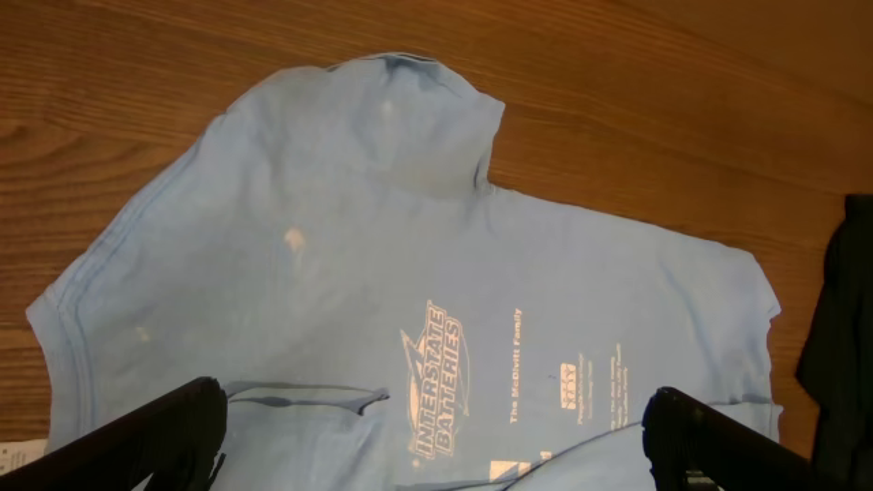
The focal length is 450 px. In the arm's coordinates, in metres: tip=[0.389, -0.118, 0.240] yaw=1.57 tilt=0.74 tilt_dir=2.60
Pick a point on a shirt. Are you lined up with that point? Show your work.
Shirt: at (408, 259)
Where the gripper would land if lowered vertically: (287, 342)
Error right in the picture ≈ 0.091 m
Error up in the picture ≈ 0.066 m
Picture right, in the arm's axes = (cos(yaw), sin(yaw)) = (cos(1.57), sin(1.57)) = (0.001, 1.000)
Picture up, in the arm's axes = (-sin(yaw), cos(yaw)) = (-1.000, 0.001)
Move = error right * picture right + error up * picture up = 0.091 * (0.001, 1.000) + 0.066 * (-1.000, 0.001) = (-0.066, 0.091) m
New position = tip + move = (0.389, -0.118) + (-0.066, 0.091) = (0.323, -0.027) m
Length of the move = sqrt((-0.066)^2 + 0.091^2) = 0.112 m
Lined up (within 0.02 m)? 0.112 >= 0.02, so no
